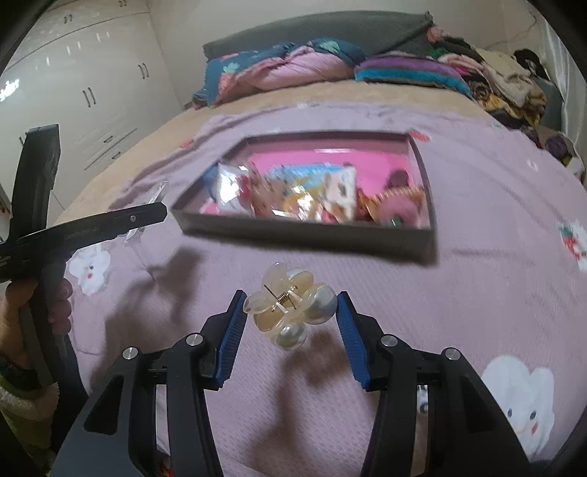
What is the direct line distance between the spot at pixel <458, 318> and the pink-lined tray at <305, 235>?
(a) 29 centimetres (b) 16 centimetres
b
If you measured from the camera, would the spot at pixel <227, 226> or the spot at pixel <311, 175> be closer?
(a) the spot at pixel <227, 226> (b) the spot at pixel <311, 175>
a
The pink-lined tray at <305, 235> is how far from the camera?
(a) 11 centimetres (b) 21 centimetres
b
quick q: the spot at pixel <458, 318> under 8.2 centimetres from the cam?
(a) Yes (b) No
b
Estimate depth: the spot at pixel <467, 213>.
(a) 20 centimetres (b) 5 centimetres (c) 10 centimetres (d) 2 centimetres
a
